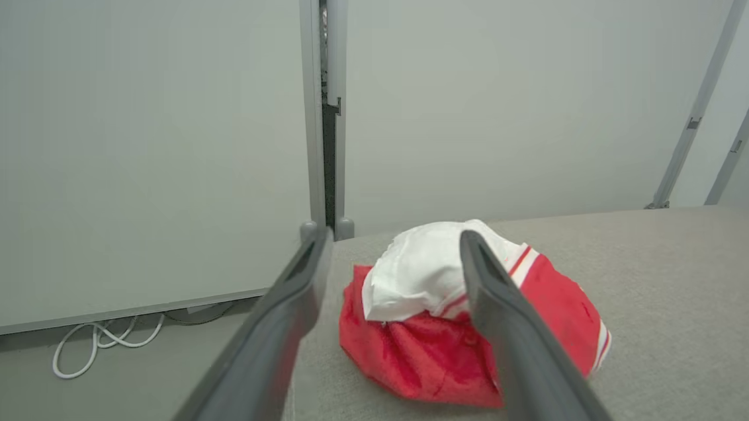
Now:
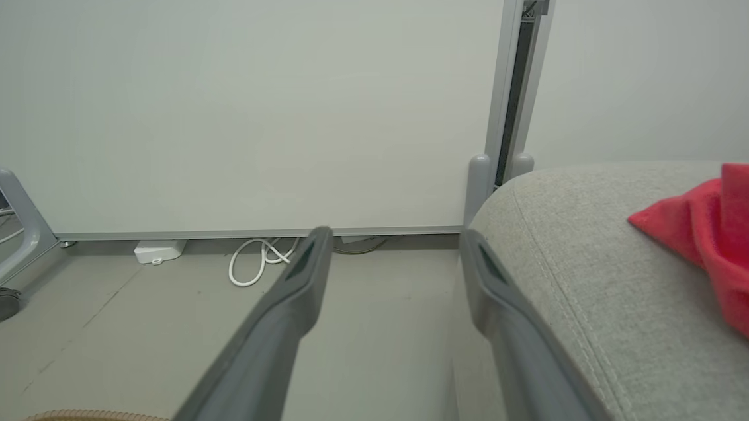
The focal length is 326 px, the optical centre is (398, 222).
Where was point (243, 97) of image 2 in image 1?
[57, 187]
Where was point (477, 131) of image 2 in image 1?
[301, 203]
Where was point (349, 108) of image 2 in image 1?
[174, 190]
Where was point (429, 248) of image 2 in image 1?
hidden
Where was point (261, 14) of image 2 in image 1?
[71, 113]
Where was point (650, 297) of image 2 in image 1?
[328, 351]
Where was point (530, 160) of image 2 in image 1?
[351, 223]
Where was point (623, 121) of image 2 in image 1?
[417, 186]
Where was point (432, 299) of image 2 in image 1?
hidden
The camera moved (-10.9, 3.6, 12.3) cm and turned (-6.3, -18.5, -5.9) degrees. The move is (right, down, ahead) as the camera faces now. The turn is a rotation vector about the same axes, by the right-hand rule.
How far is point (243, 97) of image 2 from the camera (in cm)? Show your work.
Match in image 1: (57, 187)
Lens distortion: too large to triangulate
Depth by eye ~ 54.6 cm
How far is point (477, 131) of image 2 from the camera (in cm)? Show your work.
Match in image 1: (301, 203)
Lens distortion: small
With the camera's turn undone = (301, 203) rotated by (6.3, 18.5, 5.9) degrees = (413, 164)
Disparity in x = 413 - 477 = -64 px
Pixels from centre = 413 - 398 = 15 px
Depth = (focal length * move right - pixels from centre * move ahead) / disparity = (326 * (-10.9) - 15 * 12.3) / (-64) = (-3553.4 - 184.5) / (-64) = -3737.9 / (-64) = 58.4 cm
